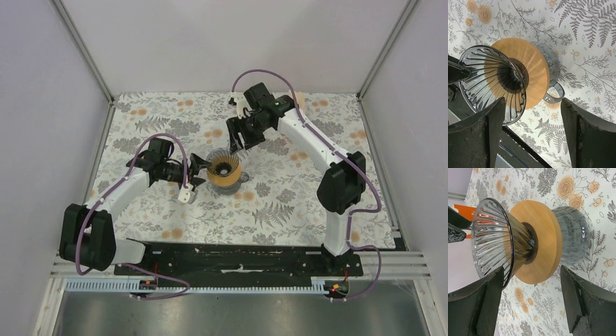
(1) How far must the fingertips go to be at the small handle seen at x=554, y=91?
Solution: 183 mm from the fingertips.
